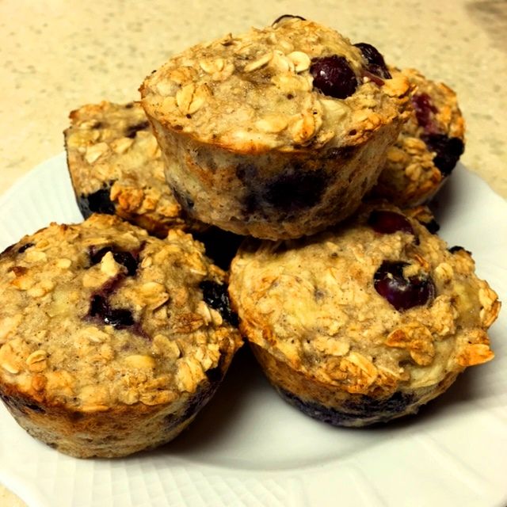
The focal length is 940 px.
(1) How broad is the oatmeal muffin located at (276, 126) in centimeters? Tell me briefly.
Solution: Width-wise, the oatmeal muffin located at (276, 126) comes in at 6.5 centimeters.
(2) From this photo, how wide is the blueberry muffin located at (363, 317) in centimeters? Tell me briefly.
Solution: The blueberry muffin located at (363, 317) is approximately 7.0 centimeters in width.
